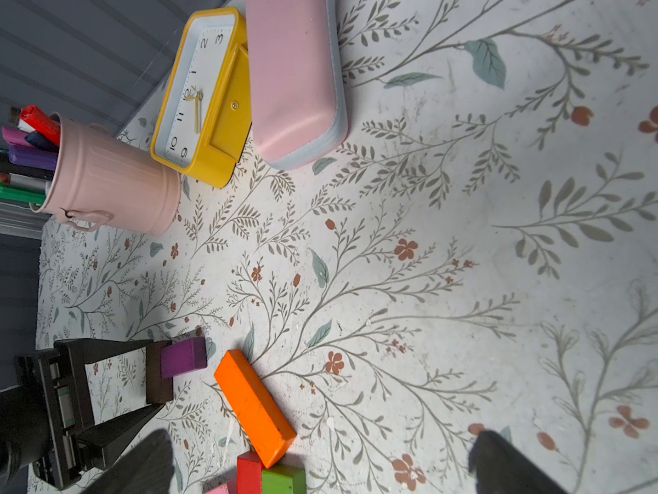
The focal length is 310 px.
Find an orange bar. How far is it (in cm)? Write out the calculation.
Pixel: (268, 430)
Endpoints: (221, 360), (283, 454)
Size in pixels = √((283 − 221)² + (454 − 360)²) = 113 px
True size ≈ 9.1 cm
Distance from the camera = focal length × true size ÷ size in pixels = 310 × 9.1 ÷ 113 = 25.0 cm
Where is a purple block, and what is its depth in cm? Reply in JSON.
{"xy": [182, 357], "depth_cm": 30.7}
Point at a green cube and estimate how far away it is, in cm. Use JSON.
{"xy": [283, 479], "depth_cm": 22.0}
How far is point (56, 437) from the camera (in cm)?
22.9
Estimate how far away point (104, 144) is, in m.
0.310
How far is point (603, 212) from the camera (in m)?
0.149
